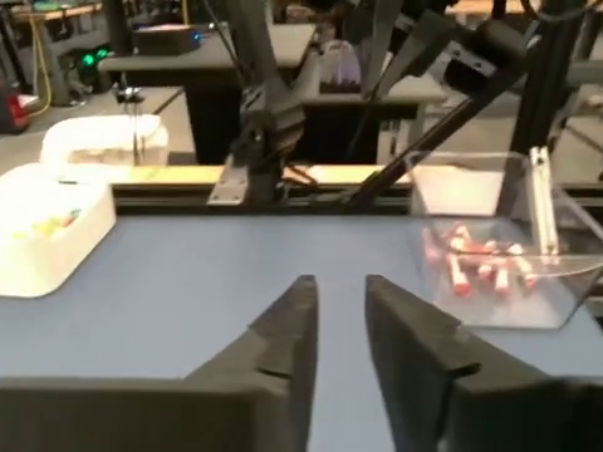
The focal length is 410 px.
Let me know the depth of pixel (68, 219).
22.1 in
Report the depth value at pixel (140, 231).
22.6 in
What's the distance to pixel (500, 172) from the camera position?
20.9 in
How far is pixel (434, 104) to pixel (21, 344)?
33.5 in
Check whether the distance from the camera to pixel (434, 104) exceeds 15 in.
Yes
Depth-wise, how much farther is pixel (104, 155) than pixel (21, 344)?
42.4 in
